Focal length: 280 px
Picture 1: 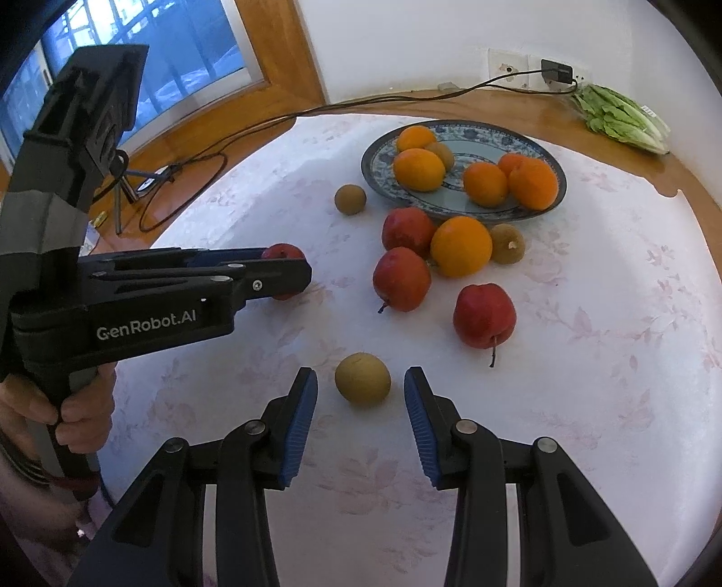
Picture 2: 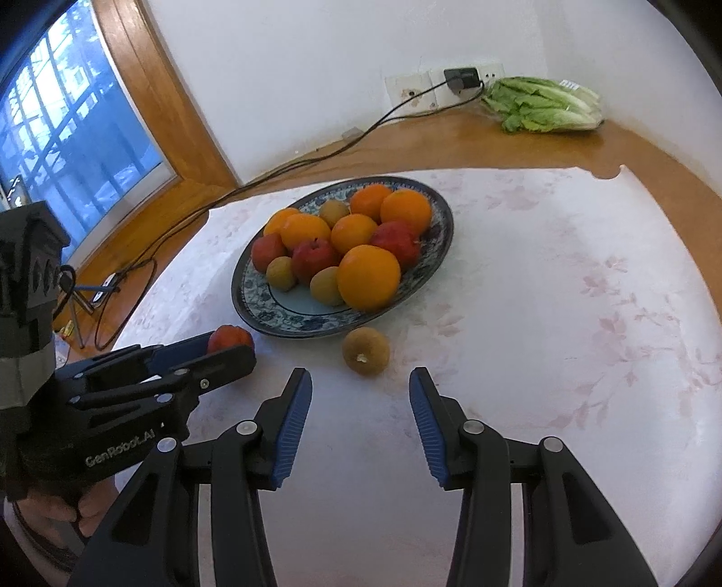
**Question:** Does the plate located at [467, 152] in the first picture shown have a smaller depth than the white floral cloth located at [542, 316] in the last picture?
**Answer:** No.

